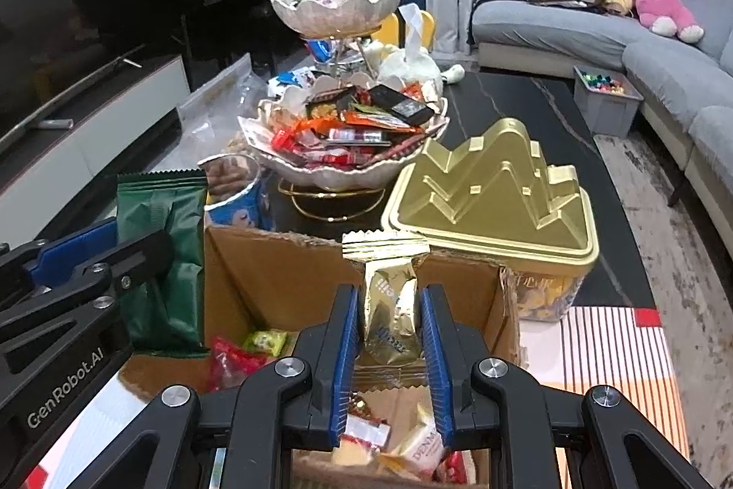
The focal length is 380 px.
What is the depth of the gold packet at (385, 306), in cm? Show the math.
Real size ≈ 4.5 cm
Endpoints: (385, 231), (385, 365)
Apparent size = 365 - 231 = 134 px
Depth = focal length · real size / apparent size = 380 · 4.5 / 134 = 12.8 cm
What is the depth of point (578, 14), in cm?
158.2
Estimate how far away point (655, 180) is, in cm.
121.4
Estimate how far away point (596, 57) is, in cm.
152.6
